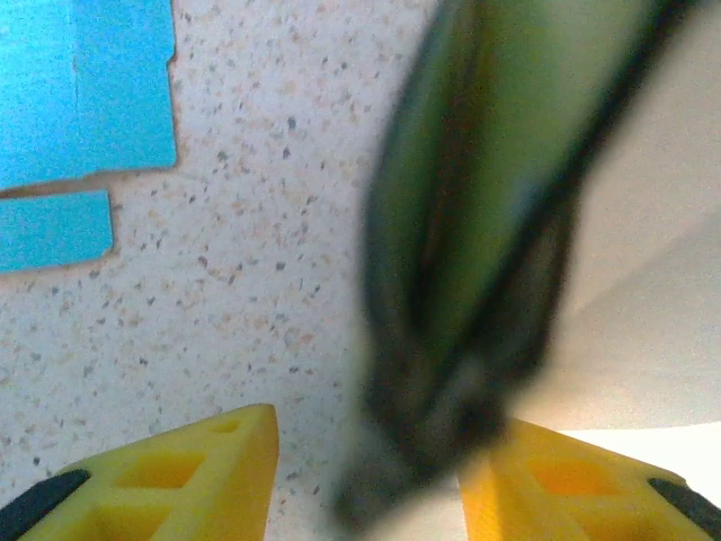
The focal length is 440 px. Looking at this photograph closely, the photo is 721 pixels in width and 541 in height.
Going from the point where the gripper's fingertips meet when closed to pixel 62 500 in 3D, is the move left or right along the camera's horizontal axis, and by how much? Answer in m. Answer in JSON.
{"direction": "left", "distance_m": 0.041}

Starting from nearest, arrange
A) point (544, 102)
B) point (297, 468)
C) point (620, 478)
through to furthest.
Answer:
1. point (620, 478)
2. point (297, 468)
3. point (544, 102)

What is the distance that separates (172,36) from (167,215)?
71 millimetres

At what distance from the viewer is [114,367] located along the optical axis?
0.447ft

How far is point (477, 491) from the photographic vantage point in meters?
0.078

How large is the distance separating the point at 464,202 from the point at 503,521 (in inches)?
3.95

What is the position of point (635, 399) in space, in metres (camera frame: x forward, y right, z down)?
(0.130, 0.083, 0.039)

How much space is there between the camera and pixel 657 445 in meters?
0.130

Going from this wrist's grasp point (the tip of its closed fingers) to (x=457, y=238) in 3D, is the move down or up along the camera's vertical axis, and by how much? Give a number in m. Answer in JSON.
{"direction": "up", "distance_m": 0.044}

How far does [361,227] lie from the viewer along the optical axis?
0.146 m

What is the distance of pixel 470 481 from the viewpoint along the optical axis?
8.3 centimetres

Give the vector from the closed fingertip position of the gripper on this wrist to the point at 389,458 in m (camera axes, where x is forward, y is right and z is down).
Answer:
(0.037, 0.007, 0.022)

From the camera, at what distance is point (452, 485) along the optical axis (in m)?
0.125

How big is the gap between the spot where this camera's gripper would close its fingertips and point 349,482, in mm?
45

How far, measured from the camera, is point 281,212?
5.82 inches

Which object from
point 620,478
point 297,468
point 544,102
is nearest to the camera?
point 620,478

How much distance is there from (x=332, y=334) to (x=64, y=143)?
10.9cm

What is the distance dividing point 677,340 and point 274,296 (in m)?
0.126

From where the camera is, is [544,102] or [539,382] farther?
[544,102]

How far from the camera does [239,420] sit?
0.081 m

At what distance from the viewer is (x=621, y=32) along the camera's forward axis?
0.519 ft

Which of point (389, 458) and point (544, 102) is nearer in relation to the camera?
point (389, 458)

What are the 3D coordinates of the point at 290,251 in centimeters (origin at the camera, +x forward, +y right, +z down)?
(14.5, -2.3, -0.6)

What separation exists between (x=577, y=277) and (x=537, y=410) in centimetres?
4.3

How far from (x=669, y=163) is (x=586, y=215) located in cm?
3.2

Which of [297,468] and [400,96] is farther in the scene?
[400,96]

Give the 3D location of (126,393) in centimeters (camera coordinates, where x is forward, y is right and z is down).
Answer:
(13.4, -7.2, 3.8)
